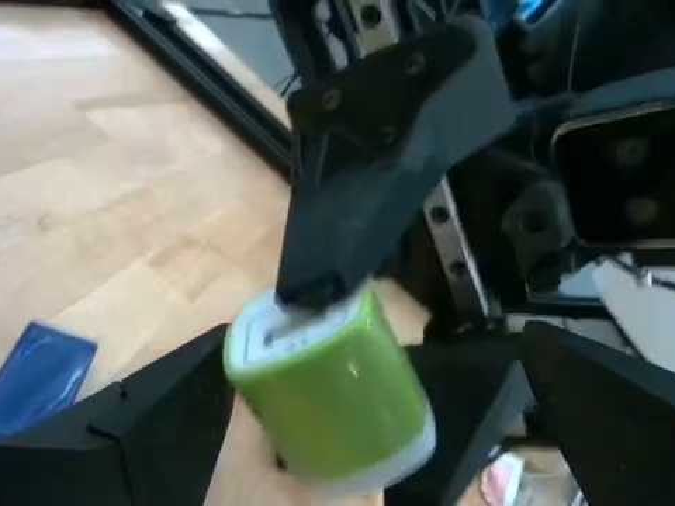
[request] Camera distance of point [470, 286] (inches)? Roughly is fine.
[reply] 6 in or so.
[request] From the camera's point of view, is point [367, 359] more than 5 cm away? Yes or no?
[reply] yes
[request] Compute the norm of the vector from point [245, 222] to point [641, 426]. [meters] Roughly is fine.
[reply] Best guess: 0.38 m.
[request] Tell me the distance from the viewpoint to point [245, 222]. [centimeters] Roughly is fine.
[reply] About 42 cm from the camera.
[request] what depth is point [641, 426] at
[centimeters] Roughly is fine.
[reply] Its depth is about 7 cm.
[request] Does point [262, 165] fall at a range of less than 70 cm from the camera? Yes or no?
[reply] yes
